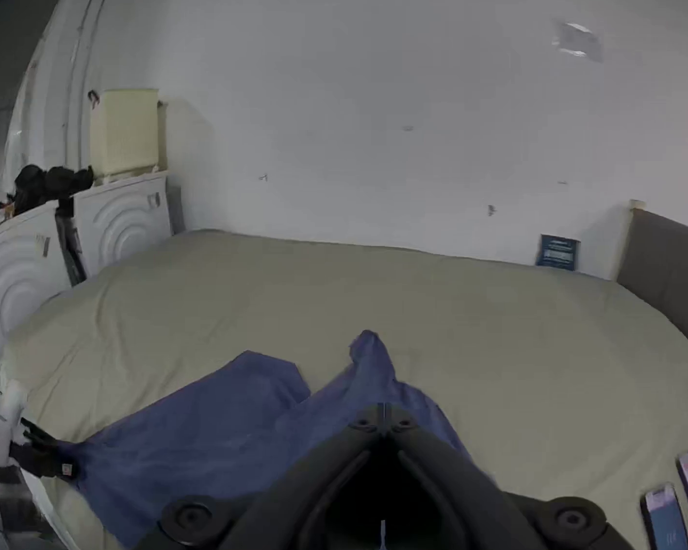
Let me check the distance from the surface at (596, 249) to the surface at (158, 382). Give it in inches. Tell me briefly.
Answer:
The 3D distance between the surface at (596, 249) and the surface at (158, 382) comes to 55.7 in.
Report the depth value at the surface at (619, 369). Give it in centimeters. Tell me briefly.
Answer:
From where the picture was taken, the surface at (619, 369) is about 32.1 cm away.
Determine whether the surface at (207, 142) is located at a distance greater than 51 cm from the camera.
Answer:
Yes
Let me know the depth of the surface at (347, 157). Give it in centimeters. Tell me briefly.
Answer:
From the viewpoint of this photo, the surface at (347, 157) is 103.4 cm away.
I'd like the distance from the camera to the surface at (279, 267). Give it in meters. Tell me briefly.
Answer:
Looking through the camera, the surface at (279, 267) is about 0.846 m away.
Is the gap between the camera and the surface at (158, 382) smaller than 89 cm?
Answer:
Yes
